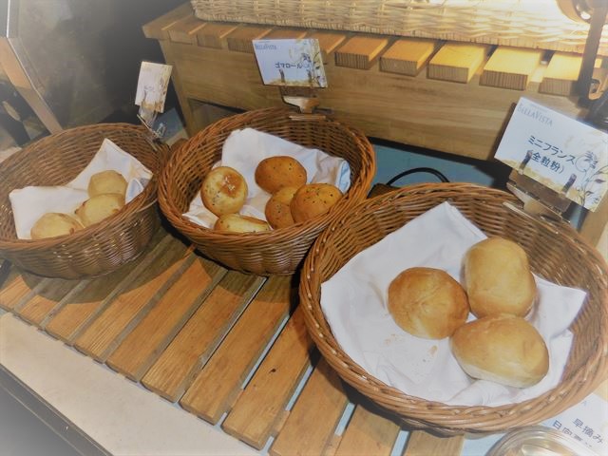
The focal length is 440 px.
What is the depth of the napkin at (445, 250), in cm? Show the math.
Opposite edges: (353, 256), (554, 387)
True size: about 23.4 cm
Size in pixels = sqrt((554 - 353)^2 + (387 - 256)^2) = 240 px
Distance = focal length * true size / size in pixels = 440 * 23.4 / 240 = 42.9 cm
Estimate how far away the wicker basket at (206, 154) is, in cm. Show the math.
Opposite edges: (157, 188), (370, 188)
True size: about 27.5 cm
Size in pixels = 370 - 157 = 213 px
Distance = focal length * true size / size in pixels = 440 * 27.5 / 213 = 56.8 cm
